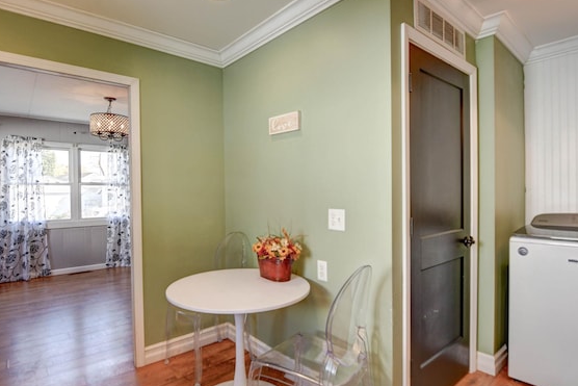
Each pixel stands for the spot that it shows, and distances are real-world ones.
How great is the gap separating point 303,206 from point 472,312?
1460 mm

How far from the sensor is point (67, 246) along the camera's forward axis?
5424 mm

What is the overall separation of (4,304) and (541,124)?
595 centimetres

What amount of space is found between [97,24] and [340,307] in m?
2.41

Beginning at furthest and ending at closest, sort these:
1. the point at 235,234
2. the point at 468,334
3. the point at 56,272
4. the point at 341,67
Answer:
the point at 56,272
the point at 235,234
the point at 468,334
the point at 341,67

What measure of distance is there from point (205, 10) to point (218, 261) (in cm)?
189

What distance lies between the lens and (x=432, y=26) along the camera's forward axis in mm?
2002

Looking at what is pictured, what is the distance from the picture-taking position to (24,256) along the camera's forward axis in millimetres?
4979

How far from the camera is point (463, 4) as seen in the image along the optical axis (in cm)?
212

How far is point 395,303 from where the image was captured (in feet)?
5.75

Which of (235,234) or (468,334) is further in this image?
(235,234)

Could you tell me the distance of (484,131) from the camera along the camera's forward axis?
242 cm

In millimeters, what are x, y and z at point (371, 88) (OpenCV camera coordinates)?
(444, -559, 1796)

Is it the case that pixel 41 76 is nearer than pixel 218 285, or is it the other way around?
pixel 218 285

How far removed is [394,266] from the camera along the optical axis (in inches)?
68.4

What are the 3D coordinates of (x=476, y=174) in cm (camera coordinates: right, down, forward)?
(135, -13, 241)

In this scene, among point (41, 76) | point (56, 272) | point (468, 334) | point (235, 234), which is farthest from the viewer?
point (56, 272)

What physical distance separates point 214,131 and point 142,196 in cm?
83

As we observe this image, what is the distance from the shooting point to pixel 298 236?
2.27 m

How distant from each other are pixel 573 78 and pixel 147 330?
3885 millimetres

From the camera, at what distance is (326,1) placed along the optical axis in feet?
6.53

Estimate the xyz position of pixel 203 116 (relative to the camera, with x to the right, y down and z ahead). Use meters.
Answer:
(-0.74, -0.66, 2.83)
